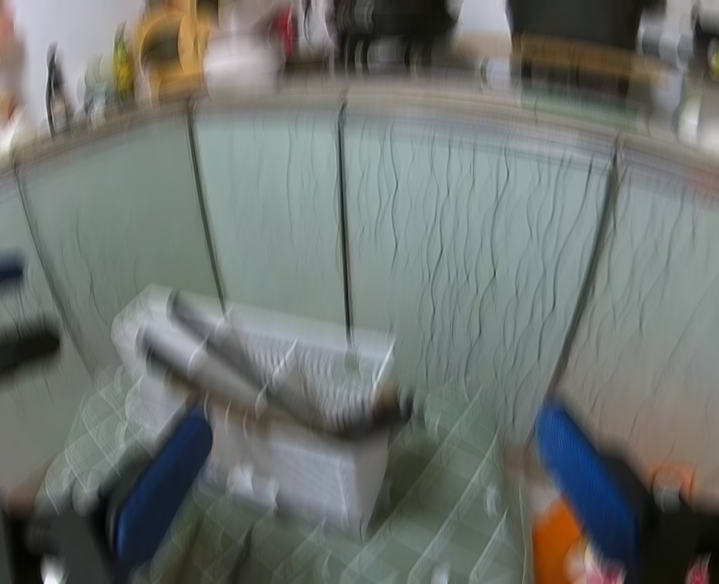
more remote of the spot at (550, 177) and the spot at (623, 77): spot at (623, 77)
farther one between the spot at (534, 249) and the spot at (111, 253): spot at (111, 253)
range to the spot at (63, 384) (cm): 74.9
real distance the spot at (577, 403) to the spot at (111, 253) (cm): 102.0
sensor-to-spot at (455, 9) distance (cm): 72.3
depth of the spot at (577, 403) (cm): 63.1
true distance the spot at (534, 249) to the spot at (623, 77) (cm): 45.1
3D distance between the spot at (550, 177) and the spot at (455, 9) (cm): 52.2
